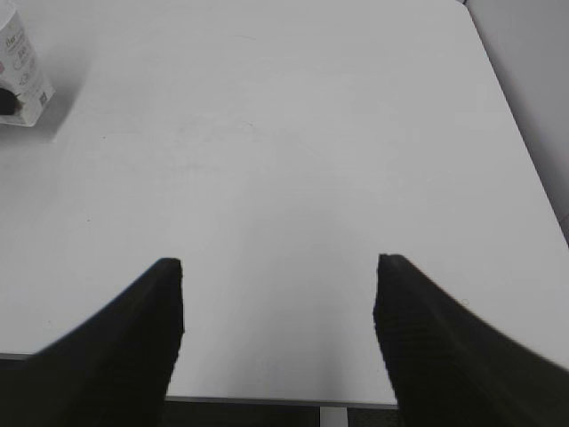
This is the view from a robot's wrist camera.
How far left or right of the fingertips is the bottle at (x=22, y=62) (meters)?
left 0.229 meters
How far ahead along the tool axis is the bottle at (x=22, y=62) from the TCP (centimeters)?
31.9 centimeters
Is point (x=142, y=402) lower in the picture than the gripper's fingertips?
yes
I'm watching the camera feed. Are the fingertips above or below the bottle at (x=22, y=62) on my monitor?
below
